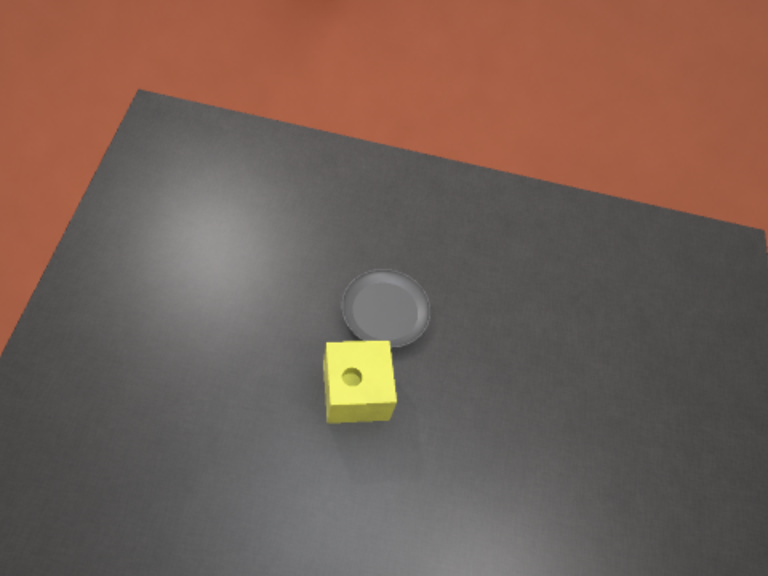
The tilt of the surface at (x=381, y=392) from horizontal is 0°.
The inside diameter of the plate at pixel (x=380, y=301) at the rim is 134 mm.
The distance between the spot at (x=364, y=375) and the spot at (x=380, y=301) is 172 mm.
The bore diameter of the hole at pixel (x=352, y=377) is 29 mm.
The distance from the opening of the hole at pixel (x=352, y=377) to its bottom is 20 mm.
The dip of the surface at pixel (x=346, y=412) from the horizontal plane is 89°.
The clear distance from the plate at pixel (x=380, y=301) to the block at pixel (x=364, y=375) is 16 mm.
